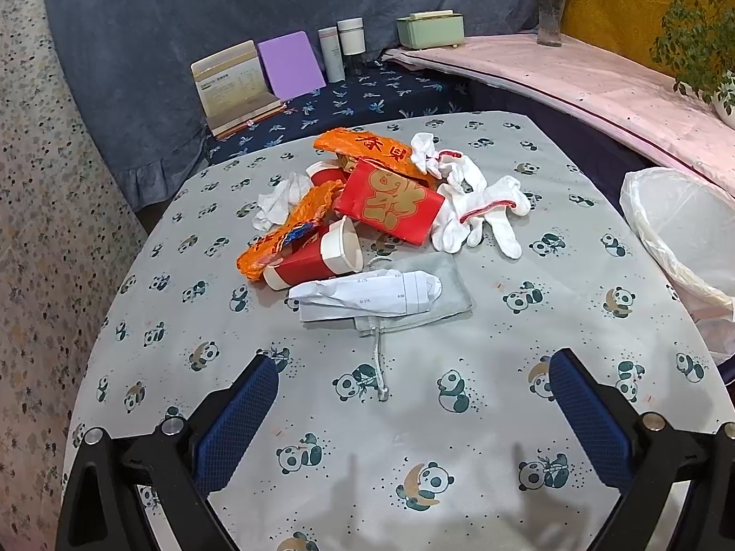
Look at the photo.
What length does the red packet near (378, 196) have?
Answer: 8.8 cm
Looking at the picture, what's the actual width of the red packet near (378, 196)?
Answer: 5.4 cm
Which of the red packet near (378, 196) and the red paper cup near (329, 255) is the camera farther from?
Answer: The red packet
